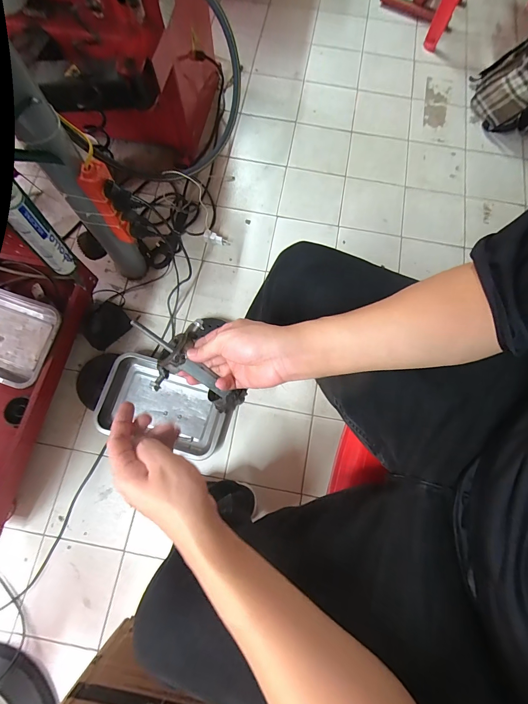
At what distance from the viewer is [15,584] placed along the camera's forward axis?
2.474 feet

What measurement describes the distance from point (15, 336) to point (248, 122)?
3.382ft

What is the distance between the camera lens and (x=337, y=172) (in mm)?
1102

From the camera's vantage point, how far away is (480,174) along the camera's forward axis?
112.6 centimetres

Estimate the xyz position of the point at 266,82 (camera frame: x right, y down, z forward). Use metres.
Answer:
(0.009, -1.039, 1.223)

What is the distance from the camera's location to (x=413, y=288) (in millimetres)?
314

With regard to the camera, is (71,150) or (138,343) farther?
(138,343)

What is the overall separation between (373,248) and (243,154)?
1.826 feet

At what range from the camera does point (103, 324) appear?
35.01 inches

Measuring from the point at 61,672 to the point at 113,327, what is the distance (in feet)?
2.644

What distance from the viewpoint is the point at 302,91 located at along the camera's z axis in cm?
122.9

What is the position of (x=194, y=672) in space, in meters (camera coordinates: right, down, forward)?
(-0.064, 0.293, 0.291)

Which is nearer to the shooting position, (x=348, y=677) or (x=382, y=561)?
(x=348, y=677)

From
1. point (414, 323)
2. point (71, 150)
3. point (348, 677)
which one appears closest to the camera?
point (348, 677)

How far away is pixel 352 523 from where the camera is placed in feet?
1.104

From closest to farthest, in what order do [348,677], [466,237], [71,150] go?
[348,677], [71,150], [466,237]

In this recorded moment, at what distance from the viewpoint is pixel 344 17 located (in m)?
1.385

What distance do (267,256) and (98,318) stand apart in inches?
20.73

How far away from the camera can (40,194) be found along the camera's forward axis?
1062 millimetres

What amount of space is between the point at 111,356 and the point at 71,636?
66.0cm

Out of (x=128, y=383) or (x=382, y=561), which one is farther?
(x=128, y=383)

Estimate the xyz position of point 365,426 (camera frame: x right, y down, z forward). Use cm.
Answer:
(12.5, 9.1, 39.2)

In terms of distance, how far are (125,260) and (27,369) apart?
0.380 meters
